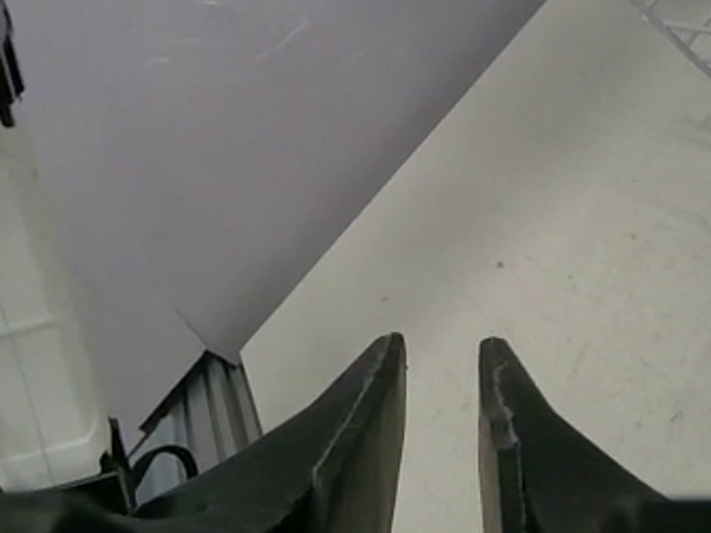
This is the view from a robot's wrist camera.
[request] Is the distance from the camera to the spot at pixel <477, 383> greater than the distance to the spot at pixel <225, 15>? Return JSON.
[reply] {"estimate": false}
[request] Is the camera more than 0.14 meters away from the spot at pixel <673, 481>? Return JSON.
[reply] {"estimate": true}
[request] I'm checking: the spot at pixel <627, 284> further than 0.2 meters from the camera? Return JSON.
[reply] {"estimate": true}
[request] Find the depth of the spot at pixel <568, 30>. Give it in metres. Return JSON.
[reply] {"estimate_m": 0.668}
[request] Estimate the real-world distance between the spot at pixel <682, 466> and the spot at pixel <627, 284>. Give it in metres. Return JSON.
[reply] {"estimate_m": 0.119}
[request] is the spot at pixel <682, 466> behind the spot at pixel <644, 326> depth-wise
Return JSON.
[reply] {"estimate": false}
